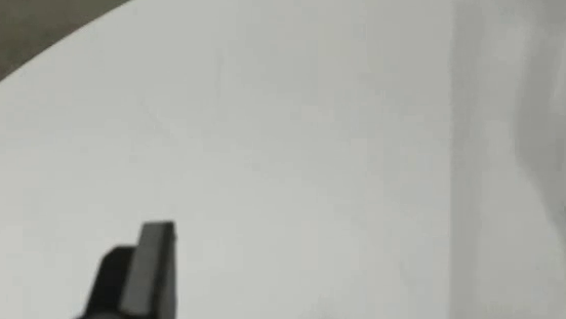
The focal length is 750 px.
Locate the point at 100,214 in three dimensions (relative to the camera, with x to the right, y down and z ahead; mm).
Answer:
(-80, 24, 325)

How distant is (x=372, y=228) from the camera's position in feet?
0.846

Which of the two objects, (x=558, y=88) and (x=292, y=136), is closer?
(x=558, y=88)

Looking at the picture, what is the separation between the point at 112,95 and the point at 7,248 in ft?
0.293

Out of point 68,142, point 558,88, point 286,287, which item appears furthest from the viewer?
point 68,142

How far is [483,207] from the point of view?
241mm

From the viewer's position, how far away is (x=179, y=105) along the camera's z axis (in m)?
0.320

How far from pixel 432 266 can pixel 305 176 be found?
0.193 feet

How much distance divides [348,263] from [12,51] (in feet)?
4.898

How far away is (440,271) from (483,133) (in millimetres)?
47

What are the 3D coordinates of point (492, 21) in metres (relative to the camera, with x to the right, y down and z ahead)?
(0.071, -0.047, 0.259)

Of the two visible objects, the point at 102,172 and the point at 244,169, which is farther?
the point at 102,172

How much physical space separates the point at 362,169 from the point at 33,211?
16.8 centimetres

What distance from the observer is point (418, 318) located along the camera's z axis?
0.791 ft

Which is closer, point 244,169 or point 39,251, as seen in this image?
point 244,169

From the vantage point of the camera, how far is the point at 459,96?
0.841ft

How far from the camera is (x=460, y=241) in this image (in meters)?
0.242

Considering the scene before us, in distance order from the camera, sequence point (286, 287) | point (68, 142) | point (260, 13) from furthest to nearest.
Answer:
point (68, 142)
point (260, 13)
point (286, 287)

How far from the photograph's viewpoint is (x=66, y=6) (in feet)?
5.098

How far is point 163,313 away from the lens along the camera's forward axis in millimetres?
129

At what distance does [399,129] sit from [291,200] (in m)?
0.047

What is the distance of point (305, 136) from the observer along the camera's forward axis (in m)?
0.283

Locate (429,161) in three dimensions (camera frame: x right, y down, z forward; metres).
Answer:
(0.049, 0.001, 0.256)
